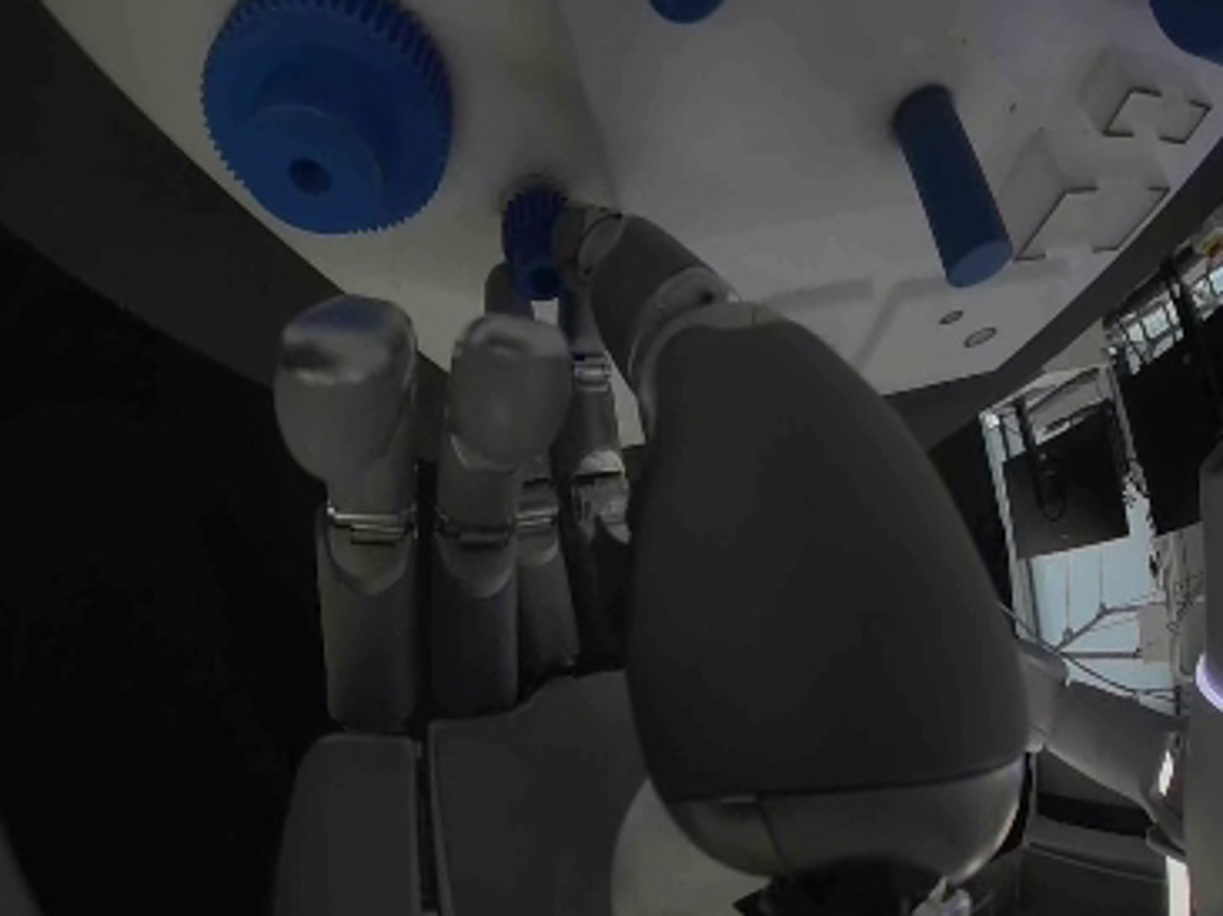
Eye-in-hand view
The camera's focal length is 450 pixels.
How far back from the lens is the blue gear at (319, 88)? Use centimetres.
About 6.4 centimetres.

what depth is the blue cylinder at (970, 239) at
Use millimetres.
The camera is 78 millimetres from the blue cylinder at (970, 239).

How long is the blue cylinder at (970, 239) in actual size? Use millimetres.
It measures roughly 40 millimetres.

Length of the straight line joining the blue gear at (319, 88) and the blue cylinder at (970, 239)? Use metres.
That's roughly 0.134 metres.

